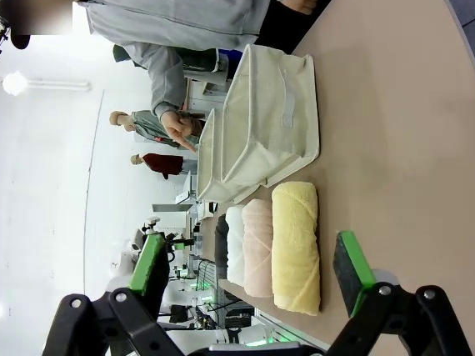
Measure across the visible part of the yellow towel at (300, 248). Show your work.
Physical size ≈ 7.5 cm
Edges: (272, 248), (317, 248)
Size in pixels = 317 − 272 = 45 px
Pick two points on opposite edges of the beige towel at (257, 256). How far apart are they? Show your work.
Physical size ≈ 21.4 cm
Edges: (257, 199), (257, 297)
Size in pixels = 297 − 199 = 98 px
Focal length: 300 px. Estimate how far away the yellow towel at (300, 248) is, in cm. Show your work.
Distance = focal length × physical size ÷ size in pixels = 300 × 7.5 ÷ 45 = 50.0 cm
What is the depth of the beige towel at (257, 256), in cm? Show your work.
Distance = focal length × physical size ÷ size in pixels = 300 × 21.4 ÷ 98 = 65.5 cm
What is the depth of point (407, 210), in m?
0.319
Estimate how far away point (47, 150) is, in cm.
474.7
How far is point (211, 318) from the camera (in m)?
2.019
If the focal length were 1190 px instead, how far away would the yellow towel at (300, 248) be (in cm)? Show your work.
Distance = focal length × physical size ÷ size in pixels = 1190 × 7.5 ÷ 45 = 198.3 cm
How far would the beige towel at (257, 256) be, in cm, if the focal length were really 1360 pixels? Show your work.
Distance = focal length × physical size ÷ size in pixels = 1360 × 21.4 ÷ 98 = 297.0 cm
